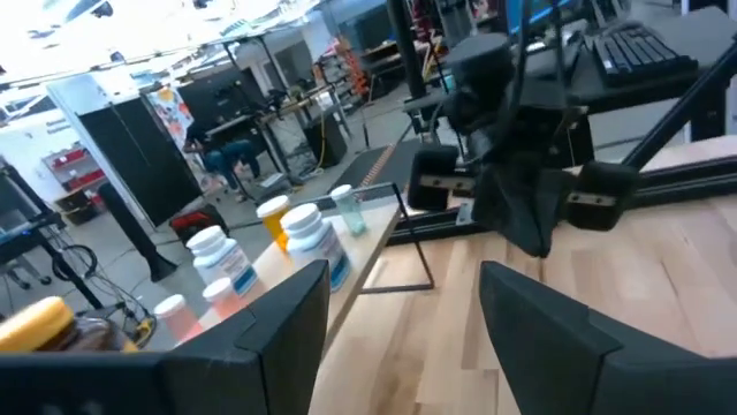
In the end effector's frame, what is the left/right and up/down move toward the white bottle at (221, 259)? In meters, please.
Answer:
0.180 left and 0.139 down
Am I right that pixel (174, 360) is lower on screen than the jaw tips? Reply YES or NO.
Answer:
YES
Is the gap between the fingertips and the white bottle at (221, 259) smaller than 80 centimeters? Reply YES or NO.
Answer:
YES
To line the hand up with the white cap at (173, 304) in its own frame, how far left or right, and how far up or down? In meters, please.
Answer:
0.199 left and 0.148 down
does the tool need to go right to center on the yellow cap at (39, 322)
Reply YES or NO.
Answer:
NO
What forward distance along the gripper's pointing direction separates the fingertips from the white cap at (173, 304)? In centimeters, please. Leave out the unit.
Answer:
20.3
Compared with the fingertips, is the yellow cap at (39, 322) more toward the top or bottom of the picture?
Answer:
bottom
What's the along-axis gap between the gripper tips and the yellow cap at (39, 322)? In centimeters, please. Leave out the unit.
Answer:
8.9
